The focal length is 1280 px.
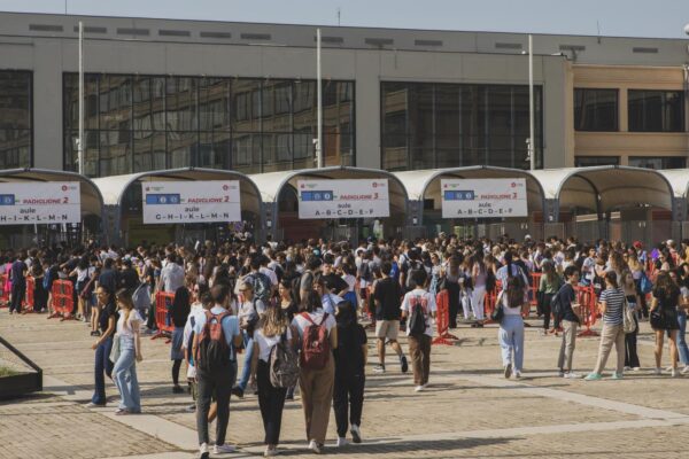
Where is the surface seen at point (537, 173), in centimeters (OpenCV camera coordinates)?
(715, -206, 4734)

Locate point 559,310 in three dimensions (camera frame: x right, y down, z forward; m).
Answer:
(3.18, 1.20, 18.94)

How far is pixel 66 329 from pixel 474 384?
517 inches

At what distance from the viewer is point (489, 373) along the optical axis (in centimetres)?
1927

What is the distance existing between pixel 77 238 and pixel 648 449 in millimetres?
37690

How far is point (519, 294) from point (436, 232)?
3250 cm

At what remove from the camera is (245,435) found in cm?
1368

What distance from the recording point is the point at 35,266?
109 ft

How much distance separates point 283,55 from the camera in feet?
202

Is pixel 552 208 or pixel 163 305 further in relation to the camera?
pixel 552 208

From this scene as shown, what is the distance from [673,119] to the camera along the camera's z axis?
227ft

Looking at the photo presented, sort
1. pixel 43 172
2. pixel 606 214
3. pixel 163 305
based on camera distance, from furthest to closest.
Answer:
pixel 606 214 > pixel 43 172 > pixel 163 305

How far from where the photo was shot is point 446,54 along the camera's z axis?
209 feet

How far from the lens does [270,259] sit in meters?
26.2

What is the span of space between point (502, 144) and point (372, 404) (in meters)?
49.4

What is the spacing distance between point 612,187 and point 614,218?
2345 mm

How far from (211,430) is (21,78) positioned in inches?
1801

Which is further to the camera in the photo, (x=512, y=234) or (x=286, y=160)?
(x=286, y=160)

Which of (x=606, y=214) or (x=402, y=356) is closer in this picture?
(x=402, y=356)

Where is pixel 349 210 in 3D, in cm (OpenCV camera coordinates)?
(16, -58, 3950)

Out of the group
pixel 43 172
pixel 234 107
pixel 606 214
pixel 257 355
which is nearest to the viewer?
pixel 257 355

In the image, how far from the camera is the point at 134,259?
32.3 meters

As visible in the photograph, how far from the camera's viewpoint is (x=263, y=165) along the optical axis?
2408 inches
